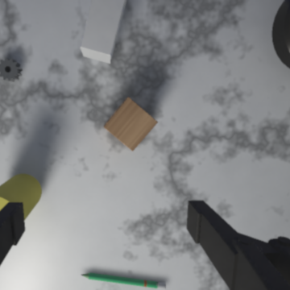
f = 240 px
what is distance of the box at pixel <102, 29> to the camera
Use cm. 21.0 cm
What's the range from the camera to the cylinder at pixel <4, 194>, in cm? 18.9 cm
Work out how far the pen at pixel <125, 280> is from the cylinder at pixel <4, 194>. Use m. 0.176 m
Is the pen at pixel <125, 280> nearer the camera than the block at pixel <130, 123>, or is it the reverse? The block
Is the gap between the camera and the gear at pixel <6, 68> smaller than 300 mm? Yes
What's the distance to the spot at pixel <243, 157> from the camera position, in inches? 11.3 in
